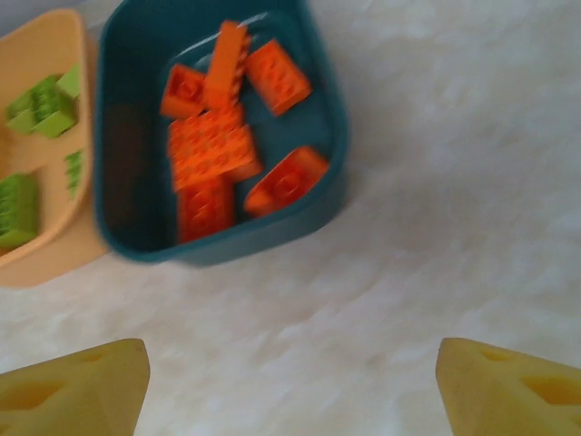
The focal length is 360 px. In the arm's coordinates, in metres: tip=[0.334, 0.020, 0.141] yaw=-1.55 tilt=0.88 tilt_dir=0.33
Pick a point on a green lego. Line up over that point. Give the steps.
Green lego: at (55, 117)
Going straight down, the gripper lands at: (367, 358)
Gap right in the picture ≈ -0.275 m
Gap up in the picture ≈ 0.218 m
Picture right, in the arm's axes = (cos(yaw), sin(yaw)) = (cos(-1.55), sin(-1.55)) = (0.021, -1.000)
Picture up, in the arm's axes = (-sin(yaw), cos(yaw)) = (1.000, 0.021)
Move = gap right · picture right + gap up · picture up = -0.275 · (0.021, -1.000) + 0.218 · (1.000, 0.021) = (0.212, 0.280) m
Target = tip + move = (0.334, 0.020) + (0.212, 0.280) = (0.546, 0.300) m
Distance to move = √(0.212² + 0.280²) = 0.351 m
Lined up to begin with (within 0.02 m)? 0.351 ≥ 0.02, so no
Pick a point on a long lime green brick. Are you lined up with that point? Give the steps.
Long lime green brick: at (19, 188)
Going straight down, the gripper lands at: (367, 358)
Gap right in the picture ≈ -0.297 m
Gap up in the picture ≈ 0.146 m
Picture right, in the arm's axes = (cos(yaw), sin(yaw)) = (cos(-1.55), sin(-1.55)) = (0.021, -1.000)
Picture up, in the arm's axes = (-sin(yaw), cos(yaw)) = (1.000, 0.021)
Move = gap right · picture right + gap up · picture up = -0.297 · (0.021, -1.000) + 0.146 · (1.000, 0.021) = (0.140, 0.300) m
Target = tip + move = (0.334, 0.020) + (0.140, 0.300) = (0.474, 0.320) m
Distance to move = √(0.140² + 0.300²) = 0.331 m
Lined up (within 0.02 m)? 0.331 ≥ 0.02, so no
